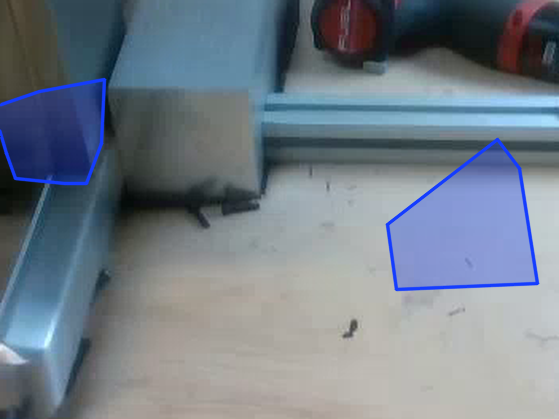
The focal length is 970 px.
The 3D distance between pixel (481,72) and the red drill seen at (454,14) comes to 4 centimetres.
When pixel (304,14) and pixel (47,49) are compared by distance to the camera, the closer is pixel (47,49).
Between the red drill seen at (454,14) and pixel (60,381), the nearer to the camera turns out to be pixel (60,381).
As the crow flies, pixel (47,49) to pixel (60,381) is 16 centimetres.
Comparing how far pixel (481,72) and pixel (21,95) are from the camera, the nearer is pixel (21,95).
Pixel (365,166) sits 59 centimetres from the camera.
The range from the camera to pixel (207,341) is 49 centimetres.
